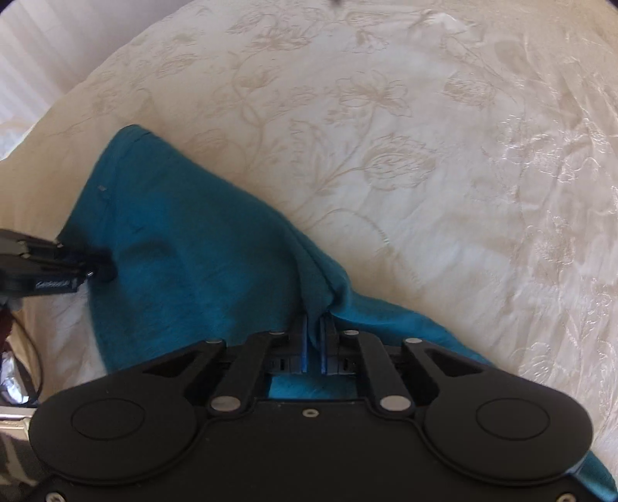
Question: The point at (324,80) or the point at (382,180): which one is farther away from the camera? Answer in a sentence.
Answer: The point at (324,80) lies farther out.

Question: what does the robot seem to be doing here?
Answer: it seems to be handling a piece of cloth with two grippers, maybe to fold it or spread it out.

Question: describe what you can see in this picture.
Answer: a piece of teal fabric is lying on a pale, shiny cloth with a floral pattern. a black gripper at the bottom has its jaws on a fold of the fabric, and another black gripper reaches in from the left to the fabric's edge. the pale cloth looks wrinkled on the right side.

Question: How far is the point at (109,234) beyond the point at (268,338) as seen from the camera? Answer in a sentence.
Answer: I'd say 10.8 cm.

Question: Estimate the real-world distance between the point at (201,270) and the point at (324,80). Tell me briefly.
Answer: Just about 21.8 cm.

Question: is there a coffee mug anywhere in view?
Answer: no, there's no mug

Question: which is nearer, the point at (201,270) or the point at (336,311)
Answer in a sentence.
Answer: It looks like the point at (336,311) is nearer.

